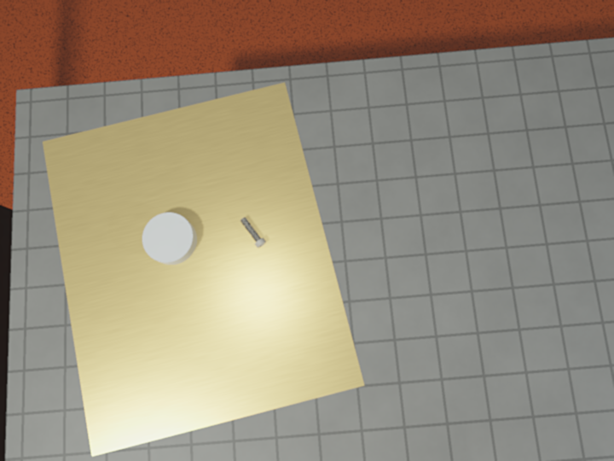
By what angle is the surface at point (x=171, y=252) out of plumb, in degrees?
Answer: 90 deg
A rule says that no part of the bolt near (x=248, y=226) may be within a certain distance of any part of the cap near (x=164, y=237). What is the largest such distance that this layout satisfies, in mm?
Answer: 52 mm
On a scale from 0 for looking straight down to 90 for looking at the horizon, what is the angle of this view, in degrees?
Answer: 11 deg
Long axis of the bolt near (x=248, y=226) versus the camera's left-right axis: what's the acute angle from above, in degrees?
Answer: 53 deg
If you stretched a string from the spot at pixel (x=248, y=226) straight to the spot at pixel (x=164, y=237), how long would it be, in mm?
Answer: 93 mm
